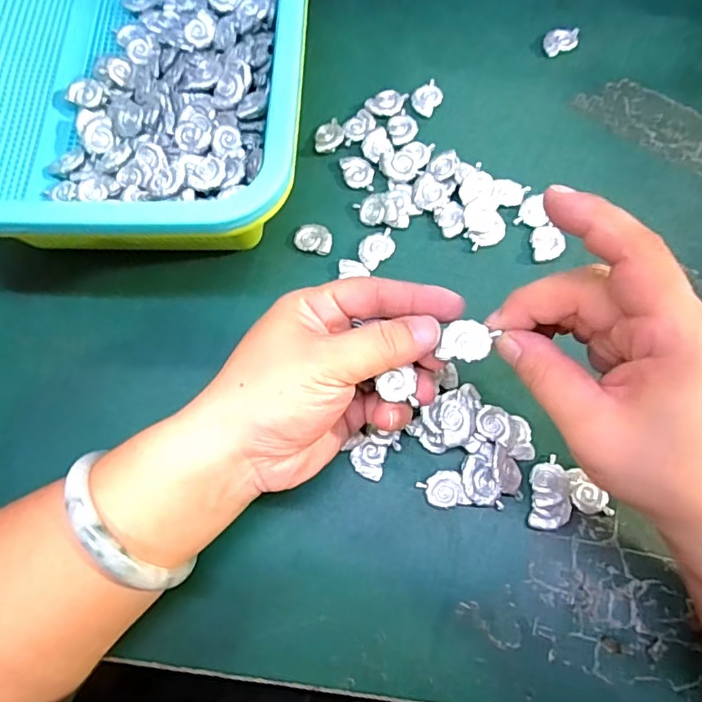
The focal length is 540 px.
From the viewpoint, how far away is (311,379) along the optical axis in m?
0.211

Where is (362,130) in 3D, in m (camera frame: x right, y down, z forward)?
(0.008, -0.143, 0.349)

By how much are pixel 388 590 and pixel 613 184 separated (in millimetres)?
272

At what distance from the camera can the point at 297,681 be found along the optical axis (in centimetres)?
25.2

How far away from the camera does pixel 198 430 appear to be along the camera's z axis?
21.6 centimetres

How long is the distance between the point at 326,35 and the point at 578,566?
1.200ft

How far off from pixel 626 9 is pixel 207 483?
1.361ft

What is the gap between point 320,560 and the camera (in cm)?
27.0

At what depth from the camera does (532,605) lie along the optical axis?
26.0 cm

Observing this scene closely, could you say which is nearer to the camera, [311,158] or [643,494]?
[643,494]

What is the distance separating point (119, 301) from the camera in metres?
0.319

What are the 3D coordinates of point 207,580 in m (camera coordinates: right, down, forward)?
(-0.071, 0.113, 0.267)

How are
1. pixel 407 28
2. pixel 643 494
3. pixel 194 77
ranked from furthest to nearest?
pixel 407 28 > pixel 194 77 > pixel 643 494

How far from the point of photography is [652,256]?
184 millimetres

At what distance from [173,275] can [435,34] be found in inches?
9.71

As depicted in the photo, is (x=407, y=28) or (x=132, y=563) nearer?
(x=132, y=563)

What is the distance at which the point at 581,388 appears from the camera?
0.207 m

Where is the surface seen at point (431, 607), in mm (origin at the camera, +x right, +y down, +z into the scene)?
(39, 124, 261)

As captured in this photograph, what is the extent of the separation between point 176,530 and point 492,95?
325 millimetres

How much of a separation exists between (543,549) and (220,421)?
0.172 meters

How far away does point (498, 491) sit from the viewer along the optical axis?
0.269 m

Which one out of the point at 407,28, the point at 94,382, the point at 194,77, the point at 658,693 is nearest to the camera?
the point at 658,693

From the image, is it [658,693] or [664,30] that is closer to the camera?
[658,693]
